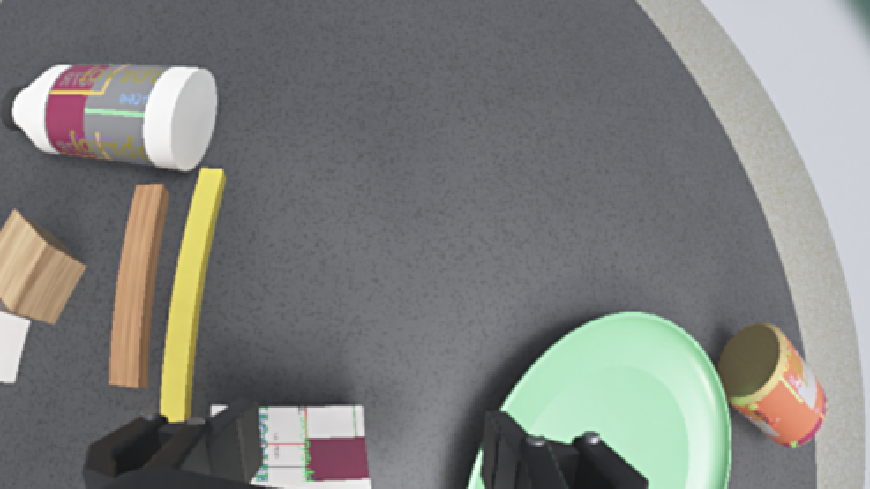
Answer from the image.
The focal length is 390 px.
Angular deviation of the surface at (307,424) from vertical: 66°
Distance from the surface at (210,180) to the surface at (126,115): 6 centimeters
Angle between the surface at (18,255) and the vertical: 90°
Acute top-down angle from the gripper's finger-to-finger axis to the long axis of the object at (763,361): 28°
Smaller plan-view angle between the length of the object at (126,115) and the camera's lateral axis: 7°
